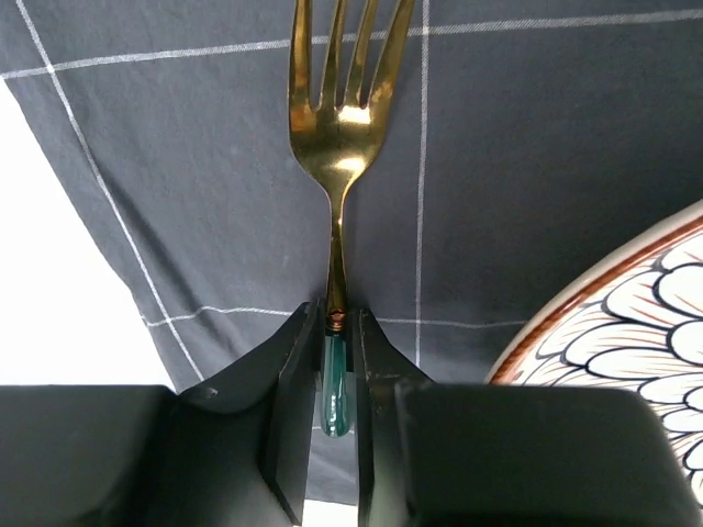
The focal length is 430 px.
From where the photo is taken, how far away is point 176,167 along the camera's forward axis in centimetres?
12.7

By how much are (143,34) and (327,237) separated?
0.071 meters

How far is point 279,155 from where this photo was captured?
0.389 feet

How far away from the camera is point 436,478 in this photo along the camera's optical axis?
30 mm

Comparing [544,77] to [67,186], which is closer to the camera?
[544,77]

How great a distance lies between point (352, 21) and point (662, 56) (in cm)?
6.4

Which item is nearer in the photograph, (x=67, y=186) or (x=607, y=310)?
(x=607, y=310)

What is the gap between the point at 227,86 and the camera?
0.357 feet

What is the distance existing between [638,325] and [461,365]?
0.191ft

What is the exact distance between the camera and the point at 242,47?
102mm

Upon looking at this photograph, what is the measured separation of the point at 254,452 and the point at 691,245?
0.107 meters

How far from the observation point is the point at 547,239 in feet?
0.388

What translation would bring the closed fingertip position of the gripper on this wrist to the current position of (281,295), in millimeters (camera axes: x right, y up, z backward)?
(-19, 6, -5)

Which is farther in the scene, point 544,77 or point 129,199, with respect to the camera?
point 129,199

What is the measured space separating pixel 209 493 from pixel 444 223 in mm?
92

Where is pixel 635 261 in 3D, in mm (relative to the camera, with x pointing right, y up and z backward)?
(53, 1, -80)

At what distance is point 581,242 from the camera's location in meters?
0.116

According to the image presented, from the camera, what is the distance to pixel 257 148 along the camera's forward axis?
0.119m

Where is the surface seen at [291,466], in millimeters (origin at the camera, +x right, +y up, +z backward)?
(-13, -43, -93)

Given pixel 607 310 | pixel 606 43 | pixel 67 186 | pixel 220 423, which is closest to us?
pixel 220 423

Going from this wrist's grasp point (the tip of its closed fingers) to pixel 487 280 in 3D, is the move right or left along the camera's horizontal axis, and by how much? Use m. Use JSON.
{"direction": "right", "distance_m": 0.047}

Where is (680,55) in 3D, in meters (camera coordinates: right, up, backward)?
(0.066, 0.042, -0.086)

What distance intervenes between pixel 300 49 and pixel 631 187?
0.085 m

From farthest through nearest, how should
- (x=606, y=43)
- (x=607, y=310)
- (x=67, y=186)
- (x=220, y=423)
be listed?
(x=67, y=186) > (x=607, y=310) > (x=606, y=43) > (x=220, y=423)

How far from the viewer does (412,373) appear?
3.47 inches

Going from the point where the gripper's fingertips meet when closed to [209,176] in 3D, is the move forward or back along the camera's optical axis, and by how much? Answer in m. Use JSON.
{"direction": "back", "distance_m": 0.022}

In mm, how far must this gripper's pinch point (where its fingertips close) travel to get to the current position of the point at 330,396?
33
